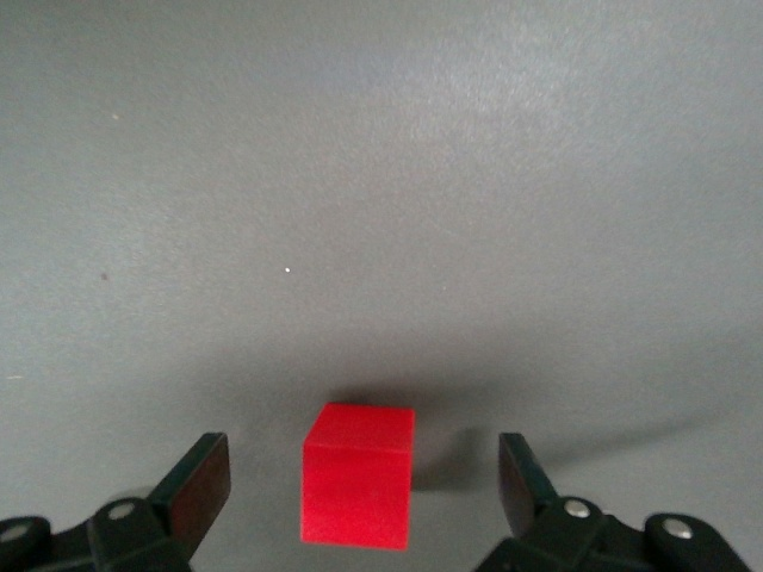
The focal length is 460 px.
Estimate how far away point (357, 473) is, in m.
0.142
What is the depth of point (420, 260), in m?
0.173
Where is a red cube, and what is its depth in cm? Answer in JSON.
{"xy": [357, 490], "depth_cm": 14.3}
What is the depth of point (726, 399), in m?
0.169
